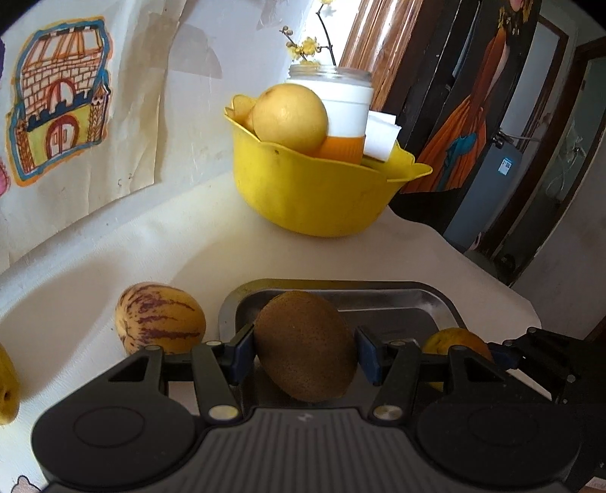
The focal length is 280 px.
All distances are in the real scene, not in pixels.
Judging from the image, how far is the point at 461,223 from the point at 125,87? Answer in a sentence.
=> The distance is about 178.2 cm.
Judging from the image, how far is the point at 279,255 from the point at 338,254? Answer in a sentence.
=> The distance is about 6.1 cm.
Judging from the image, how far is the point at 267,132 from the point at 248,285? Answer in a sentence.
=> The distance is about 11.0 cm.
